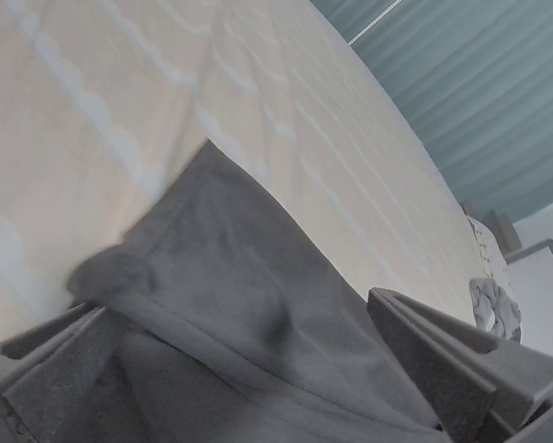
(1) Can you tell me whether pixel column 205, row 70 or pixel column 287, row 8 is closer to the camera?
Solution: That's pixel column 205, row 70.
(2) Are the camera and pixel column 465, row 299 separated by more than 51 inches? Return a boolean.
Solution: false
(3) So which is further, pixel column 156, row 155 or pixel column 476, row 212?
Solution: pixel column 476, row 212
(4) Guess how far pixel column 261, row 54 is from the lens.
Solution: 11 inches or so.
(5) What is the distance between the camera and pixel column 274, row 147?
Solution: Close to 9 inches.
